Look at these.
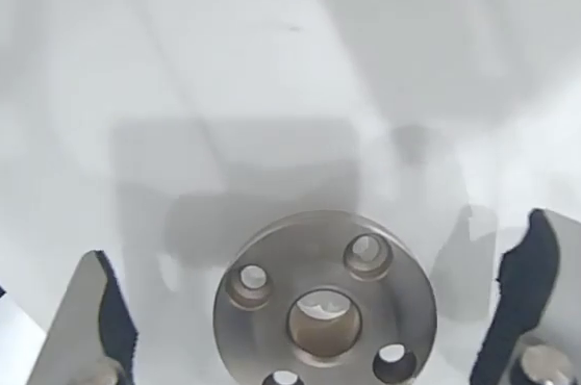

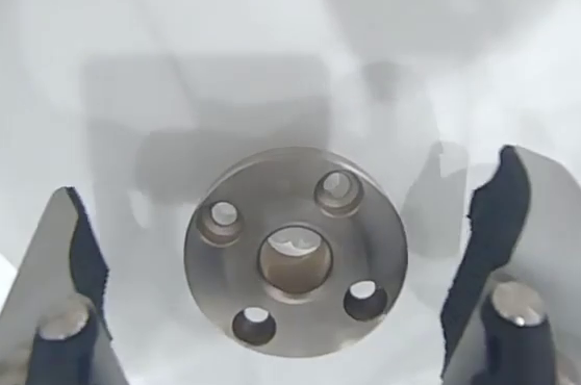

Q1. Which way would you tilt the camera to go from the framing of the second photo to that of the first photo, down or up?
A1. up

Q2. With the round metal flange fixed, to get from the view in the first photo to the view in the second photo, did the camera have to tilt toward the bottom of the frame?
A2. yes

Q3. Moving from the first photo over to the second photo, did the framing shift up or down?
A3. down

